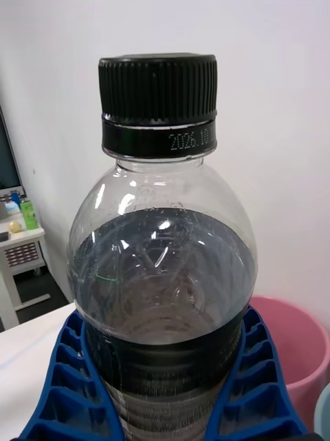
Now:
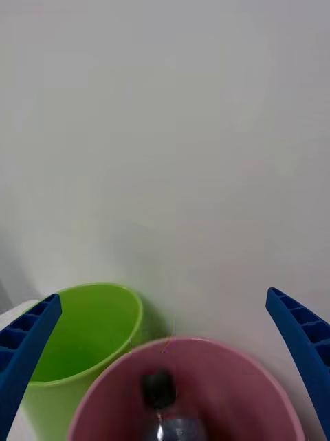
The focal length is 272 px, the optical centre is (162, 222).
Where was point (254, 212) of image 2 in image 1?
[307, 209]
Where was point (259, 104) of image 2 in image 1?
[311, 145]
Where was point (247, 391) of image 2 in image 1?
[298, 334]
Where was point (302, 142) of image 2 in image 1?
out of view
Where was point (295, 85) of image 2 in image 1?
out of view
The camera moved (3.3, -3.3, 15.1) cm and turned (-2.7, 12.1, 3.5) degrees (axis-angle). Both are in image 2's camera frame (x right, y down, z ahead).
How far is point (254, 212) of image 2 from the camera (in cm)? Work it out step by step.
Match in image 1: (307, 209)
Lens distortion: small
Corrected for the turn = (307, 209) rotated by (2.7, -12.1, -3.5) degrees = (239, 191)
Parallax in y = 191 − 212 = -21 px
Pixels from centre = 191 − 222 = -31 px
Depth = (focal length × move down − pixels from centre × move ahead) / parallax = (272 × (-3.3) − (-31) × 15.1) / (-21) = (-897.6 − (-468.1)) / (-21) = -429.5 / (-21) = 20.5 cm
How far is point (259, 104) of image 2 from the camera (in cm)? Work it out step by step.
Match in image 1: (311, 145)
Lens distortion: small
Corrected for the turn = (311, 145) rotated by (2.7, -12.1, -3.5) degrees = (240, 131)
Parallax in y = 131 − 104 = 27 px
Pixels from centre = 131 − 222 = -91 px
Depth = (focal length × move down − pixels from centre × move ahead) / parallax = (272 × (-3.3) − (-91) × 15.1) / 27 = (-897.6 − (-1374.1)) / 27 = 476.5 / 27 = 17.6 cm
